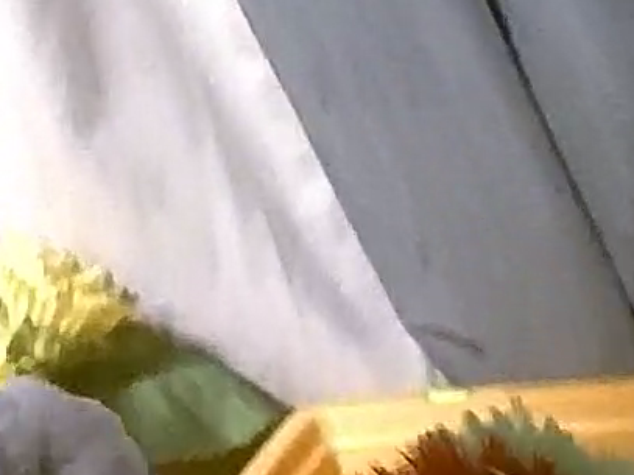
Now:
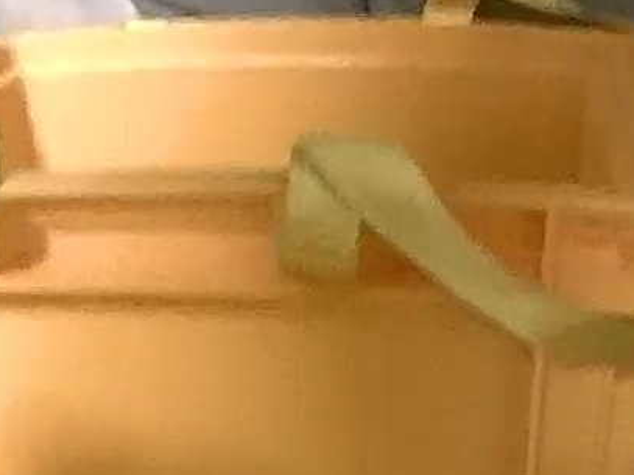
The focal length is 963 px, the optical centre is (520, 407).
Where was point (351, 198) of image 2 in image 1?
out of view
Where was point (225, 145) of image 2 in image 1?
out of view
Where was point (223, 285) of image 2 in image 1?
out of view
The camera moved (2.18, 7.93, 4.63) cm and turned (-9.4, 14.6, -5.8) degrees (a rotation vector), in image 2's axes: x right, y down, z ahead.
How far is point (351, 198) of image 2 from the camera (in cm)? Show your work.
In image 1: out of view, so can't triangulate
Estimated depth ≈ 21.5 cm
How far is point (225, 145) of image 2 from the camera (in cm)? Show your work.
In image 1: out of view, so can't triangulate
Estimated depth ≈ 39.3 cm
